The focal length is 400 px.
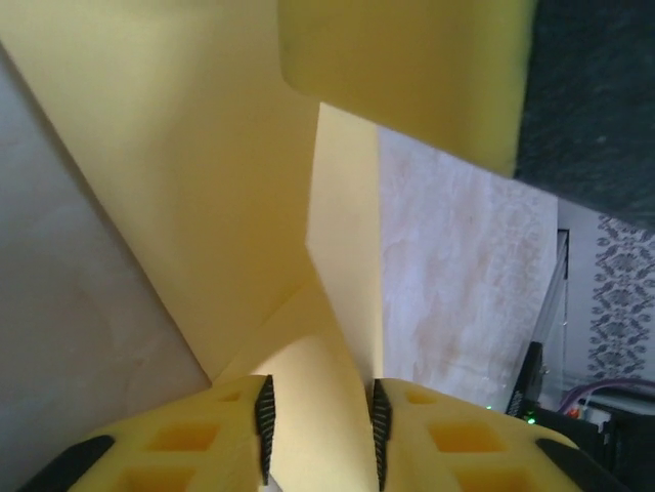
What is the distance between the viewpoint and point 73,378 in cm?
7.0

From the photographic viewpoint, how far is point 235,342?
3.88 inches

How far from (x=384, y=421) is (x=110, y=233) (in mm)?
63

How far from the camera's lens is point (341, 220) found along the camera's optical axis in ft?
0.422

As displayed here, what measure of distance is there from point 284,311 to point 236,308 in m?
0.017

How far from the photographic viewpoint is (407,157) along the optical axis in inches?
6.29

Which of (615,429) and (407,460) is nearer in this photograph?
(407,460)

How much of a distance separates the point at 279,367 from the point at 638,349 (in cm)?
68.7

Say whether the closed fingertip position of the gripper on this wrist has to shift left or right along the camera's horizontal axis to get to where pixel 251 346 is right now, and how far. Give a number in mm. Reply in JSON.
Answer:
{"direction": "left", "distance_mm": 19}

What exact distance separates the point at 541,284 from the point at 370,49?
455mm

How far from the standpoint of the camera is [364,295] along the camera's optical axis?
0.473 feet

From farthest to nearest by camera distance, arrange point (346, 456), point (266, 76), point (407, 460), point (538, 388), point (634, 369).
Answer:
point (634, 369) → point (538, 388) → point (346, 456) → point (266, 76) → point (407, 460)

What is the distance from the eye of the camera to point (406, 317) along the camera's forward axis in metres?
0.174

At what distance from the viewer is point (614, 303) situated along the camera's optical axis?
0.572 m

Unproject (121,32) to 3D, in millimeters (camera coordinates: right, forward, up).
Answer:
(-35, 70, 38)

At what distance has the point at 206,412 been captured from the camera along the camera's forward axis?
0.237 feet

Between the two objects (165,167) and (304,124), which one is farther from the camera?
(304,124)

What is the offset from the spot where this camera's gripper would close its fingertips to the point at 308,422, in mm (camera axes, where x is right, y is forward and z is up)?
(-5, 31, -20)

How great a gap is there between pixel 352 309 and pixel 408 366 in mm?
60

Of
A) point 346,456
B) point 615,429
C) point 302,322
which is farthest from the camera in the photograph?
point 615,429

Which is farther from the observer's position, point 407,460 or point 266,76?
point 266,76

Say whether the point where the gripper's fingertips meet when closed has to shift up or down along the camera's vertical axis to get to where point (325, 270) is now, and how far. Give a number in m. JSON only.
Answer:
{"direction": "up", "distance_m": 0.028}

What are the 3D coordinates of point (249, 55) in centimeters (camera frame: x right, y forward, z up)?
(-1.7, 9.3, 4.5)

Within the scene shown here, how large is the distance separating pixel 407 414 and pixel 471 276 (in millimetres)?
184

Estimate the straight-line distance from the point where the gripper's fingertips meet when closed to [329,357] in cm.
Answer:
3.7

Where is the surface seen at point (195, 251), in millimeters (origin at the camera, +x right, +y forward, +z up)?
(-27, 87, 0)

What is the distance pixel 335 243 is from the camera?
0.127 metres
